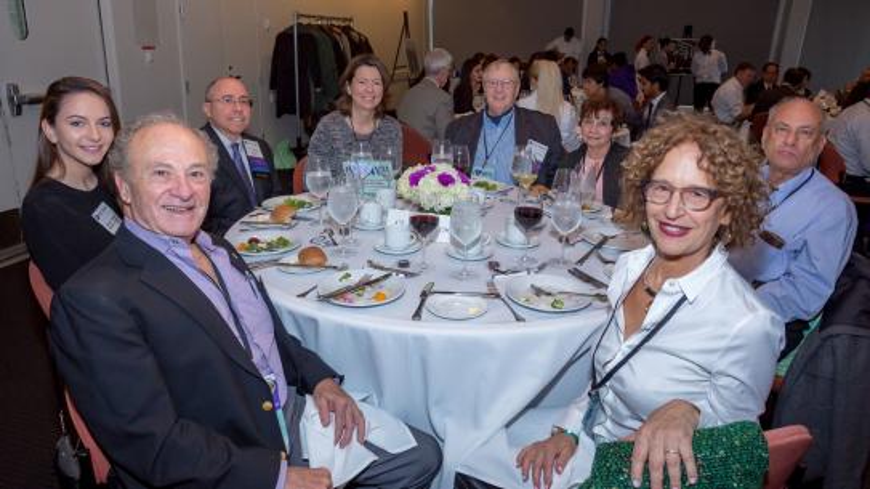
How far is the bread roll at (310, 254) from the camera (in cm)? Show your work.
Opposite edges: (297, 256), (328, 258)
Real size across the view ≈ 10.3 cm
Size in the image = sqrt((328 - 297)^2 + (258 - 256)^2) = 31 px
Focal length ≈ 570 px
Distance = focal length * real size / size in the image = 570 * 10.3 / 31 = 189.4 cm
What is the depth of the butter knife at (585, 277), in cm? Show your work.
Opposite edges: (570, 267), (606, 288)
Real size across the view ≈ 13.3 cm
Size in the image = sqrt((606 - 570)^2 + (288 - 267)^2) = 42 px
Distance = focal length * real size / size in the image = 570 * 13.3 / 42 = 180.5 cm
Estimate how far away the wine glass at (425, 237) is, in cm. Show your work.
Opposite edges: (424, 212), (424, 270)
Real size across the view ≈ 19.0 cm
Size in the image = 270 - 212 = 58 px
Distance = focal length * real size / size in the image = 570 * 19.0 / 58 = 186.7 cm
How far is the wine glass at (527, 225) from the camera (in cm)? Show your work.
Opposite edges: (529, 190), (529, 270)
Real size across the view ≈ 26.6 cm
Size in the image = 270 - 190 = 80 px
Distance = focal length * real size / size in the image = 570 * 26.6 / 80 = 189.5 cm
